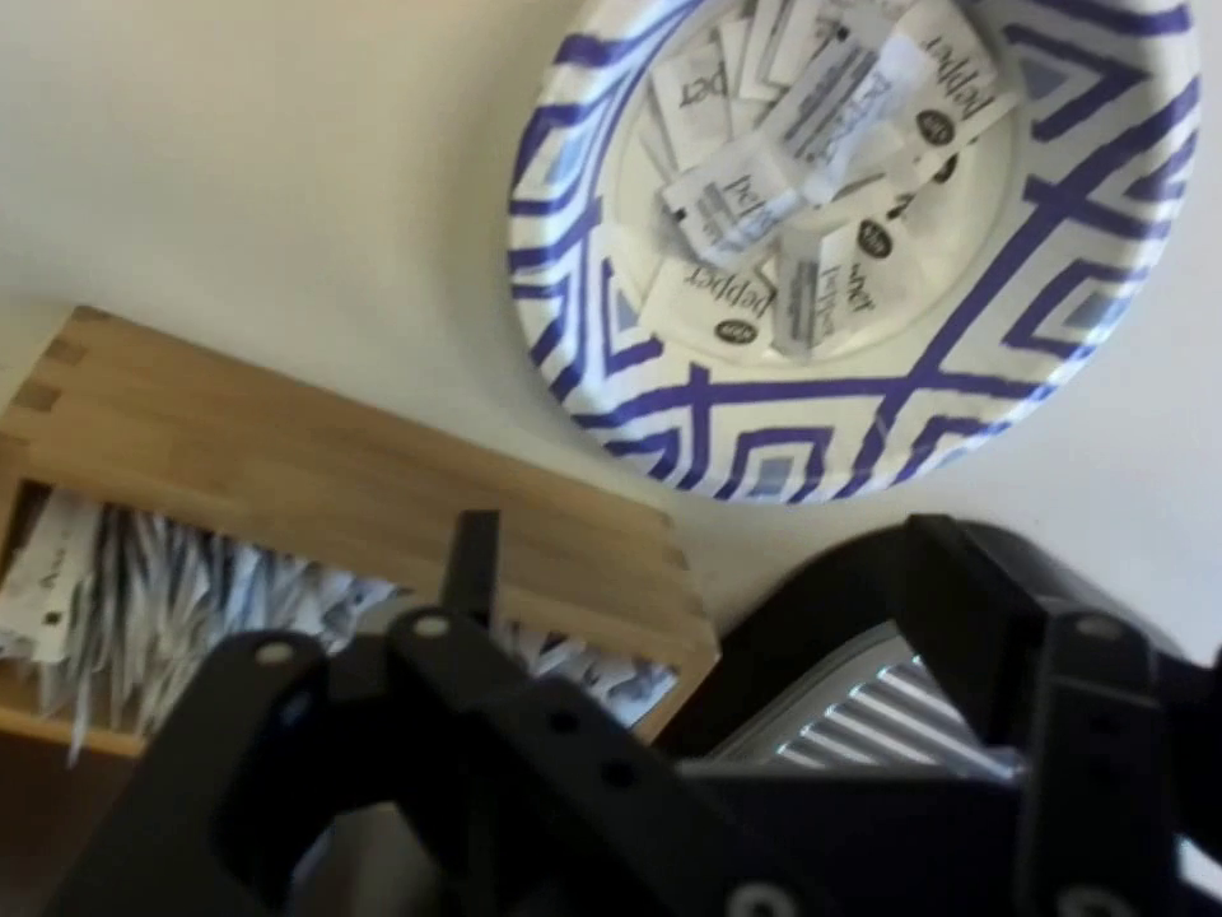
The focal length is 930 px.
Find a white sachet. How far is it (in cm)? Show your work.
Location: (708, 307)
Edges: (699, 350), (725, 273)
Size in the image = √((725 - 699)² + (350 - 273)²) = 81 px
Physical size ≈ 2.2 cm
Depth = focal length · physical size / size in the image = 930 · 2.2 / 81 = 25.3 cm
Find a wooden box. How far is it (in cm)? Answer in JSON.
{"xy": [148, 424], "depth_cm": 20.8}
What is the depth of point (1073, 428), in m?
0.28
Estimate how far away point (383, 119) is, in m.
0.21
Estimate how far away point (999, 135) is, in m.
0.22
